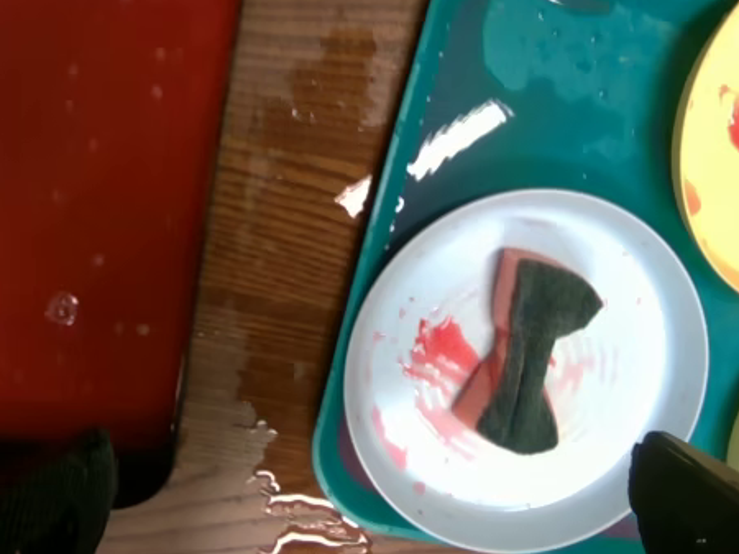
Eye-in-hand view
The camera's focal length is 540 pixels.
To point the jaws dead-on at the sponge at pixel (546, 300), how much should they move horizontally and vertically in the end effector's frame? 8.4 cm to the right, then 5.6 cm down
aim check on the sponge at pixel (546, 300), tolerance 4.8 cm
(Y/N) N
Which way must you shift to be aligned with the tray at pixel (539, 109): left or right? Right
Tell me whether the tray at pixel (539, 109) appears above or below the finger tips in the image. Above
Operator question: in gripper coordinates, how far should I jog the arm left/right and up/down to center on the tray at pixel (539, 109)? 8.2 cm to the right, then 2.6 cm up
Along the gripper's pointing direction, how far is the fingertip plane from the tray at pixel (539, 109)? About 20.1 cm
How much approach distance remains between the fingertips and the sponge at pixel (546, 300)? About 15.5 cm
